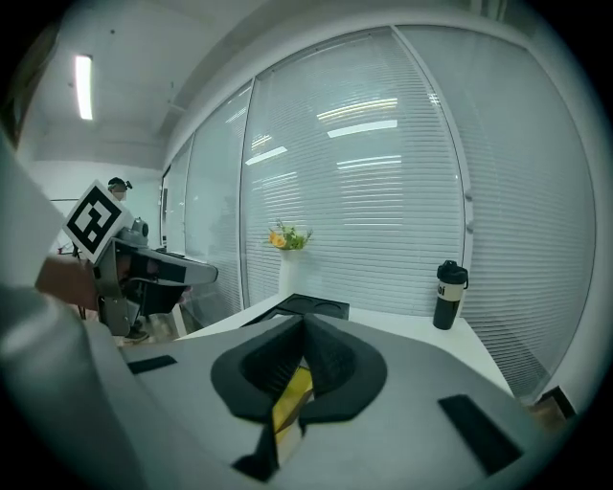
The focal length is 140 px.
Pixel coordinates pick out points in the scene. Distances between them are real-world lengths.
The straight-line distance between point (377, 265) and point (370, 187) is 29.8 cm.
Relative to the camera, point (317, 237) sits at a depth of 61.8 cm.
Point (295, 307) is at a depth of 39.7 cm.
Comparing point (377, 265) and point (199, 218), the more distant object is point (199, 218).
